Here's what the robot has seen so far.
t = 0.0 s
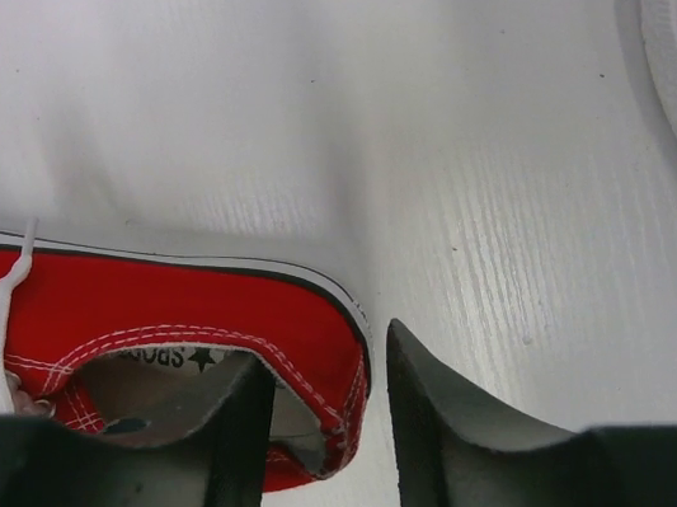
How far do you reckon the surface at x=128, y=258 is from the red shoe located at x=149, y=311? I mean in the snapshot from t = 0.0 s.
0.043 meters.
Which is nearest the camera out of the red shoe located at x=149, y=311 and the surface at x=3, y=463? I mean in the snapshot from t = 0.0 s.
The surface at x=3, y=463.
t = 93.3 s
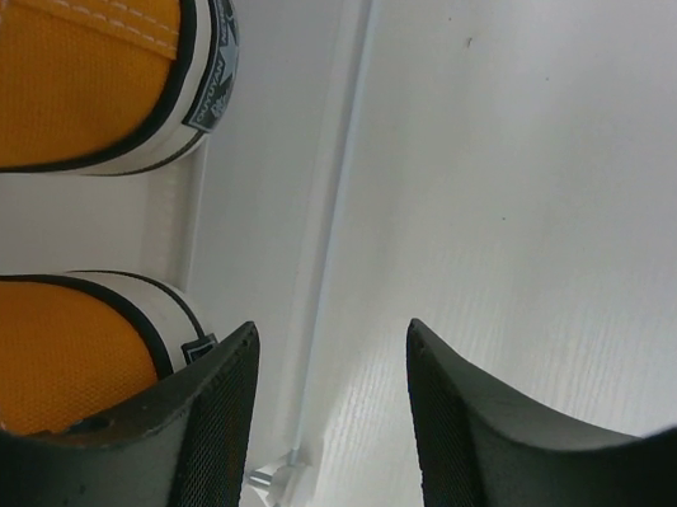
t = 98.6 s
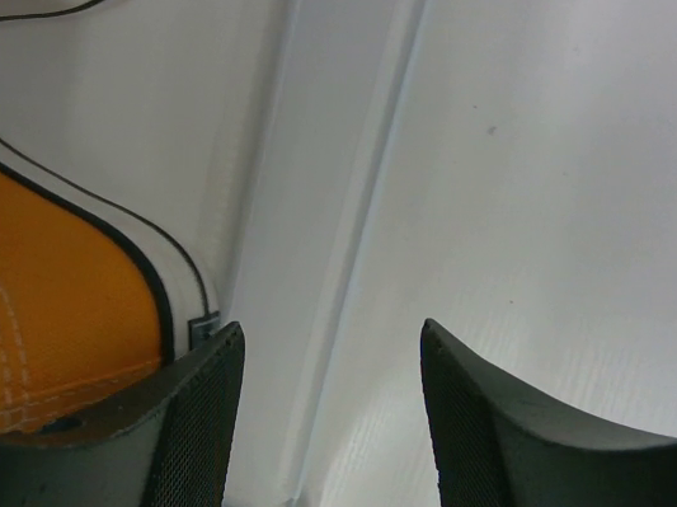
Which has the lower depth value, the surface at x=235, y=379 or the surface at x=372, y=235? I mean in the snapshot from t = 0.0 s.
The surface at x=235, y=379.
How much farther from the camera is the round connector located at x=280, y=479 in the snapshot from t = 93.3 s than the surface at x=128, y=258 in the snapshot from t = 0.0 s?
0.123 meters.
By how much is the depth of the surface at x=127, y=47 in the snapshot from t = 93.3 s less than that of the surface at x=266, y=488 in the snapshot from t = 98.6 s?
0.226 meters.
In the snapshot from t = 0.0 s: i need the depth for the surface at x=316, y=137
0.169 meters.
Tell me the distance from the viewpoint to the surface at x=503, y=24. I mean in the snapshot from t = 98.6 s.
0.272 meters.
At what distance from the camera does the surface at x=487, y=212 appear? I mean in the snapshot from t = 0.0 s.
0.171 meters.
